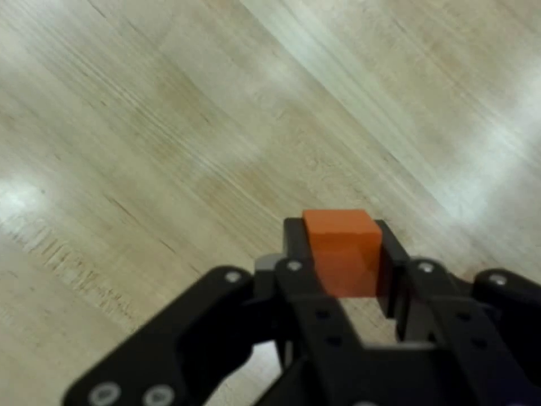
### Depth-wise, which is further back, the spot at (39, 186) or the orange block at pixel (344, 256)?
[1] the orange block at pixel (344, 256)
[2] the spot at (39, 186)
[2] the spot at (39, 186)

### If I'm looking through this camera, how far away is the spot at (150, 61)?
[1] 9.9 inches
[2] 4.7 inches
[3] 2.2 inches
[1] 9.9 inches

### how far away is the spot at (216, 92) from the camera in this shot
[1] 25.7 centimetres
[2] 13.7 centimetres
[1] 25.7 centimetres

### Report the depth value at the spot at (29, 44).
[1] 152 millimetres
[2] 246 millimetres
[2] 246 millimetres

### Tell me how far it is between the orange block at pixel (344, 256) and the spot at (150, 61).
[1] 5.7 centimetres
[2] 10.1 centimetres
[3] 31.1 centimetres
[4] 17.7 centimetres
[4] 17.7 centimetres

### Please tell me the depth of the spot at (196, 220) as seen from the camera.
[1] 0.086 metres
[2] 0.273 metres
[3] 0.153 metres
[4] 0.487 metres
[2] 0.273 metres

